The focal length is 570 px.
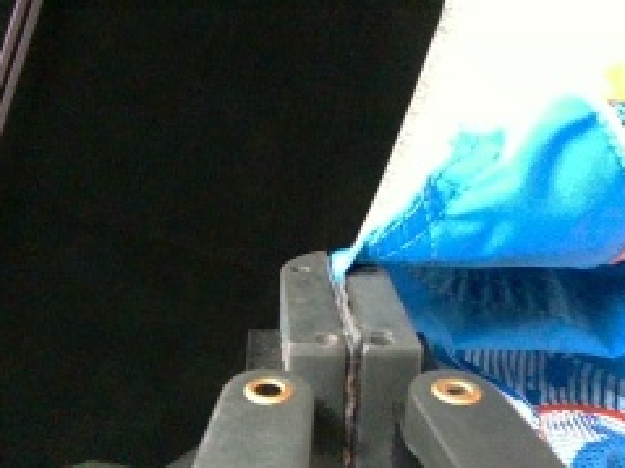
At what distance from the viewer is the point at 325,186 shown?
1.271 m

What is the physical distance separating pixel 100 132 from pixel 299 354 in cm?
107.0

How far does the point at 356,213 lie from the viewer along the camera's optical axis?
1.324 metres

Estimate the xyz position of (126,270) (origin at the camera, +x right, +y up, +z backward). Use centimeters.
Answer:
(-38.2, -7.6, -114.5)

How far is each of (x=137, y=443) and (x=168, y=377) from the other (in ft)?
0.579

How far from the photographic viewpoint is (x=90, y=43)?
1007 millimetres

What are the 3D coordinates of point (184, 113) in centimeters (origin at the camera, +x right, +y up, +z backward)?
(-25.1, 23.3, -110.7)

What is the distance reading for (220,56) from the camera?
3.627ft

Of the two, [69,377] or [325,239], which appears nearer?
[69,377]

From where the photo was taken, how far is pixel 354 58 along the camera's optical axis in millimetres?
1212

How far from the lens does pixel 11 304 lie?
3.495 feet

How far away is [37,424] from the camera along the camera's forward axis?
1.154 m

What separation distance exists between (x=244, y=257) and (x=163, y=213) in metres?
0.204

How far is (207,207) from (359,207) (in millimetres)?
355

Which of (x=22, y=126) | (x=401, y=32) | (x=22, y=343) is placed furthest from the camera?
(x=401, y=32)

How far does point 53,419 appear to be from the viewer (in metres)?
1.165

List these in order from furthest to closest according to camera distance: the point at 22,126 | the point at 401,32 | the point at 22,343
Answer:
the point at 401,32, the point at 22,343, the point at 22,126

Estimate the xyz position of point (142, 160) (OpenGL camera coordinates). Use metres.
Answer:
(-0.333, 0.142, -1.100)

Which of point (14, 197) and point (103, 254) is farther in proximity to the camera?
point (103, 254)

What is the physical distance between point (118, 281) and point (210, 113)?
0.387 metres

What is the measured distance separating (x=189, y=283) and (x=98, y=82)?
0.443 meters

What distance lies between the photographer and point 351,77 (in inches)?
48.15

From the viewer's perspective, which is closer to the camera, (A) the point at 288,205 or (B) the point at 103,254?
(B) the point at 103,254
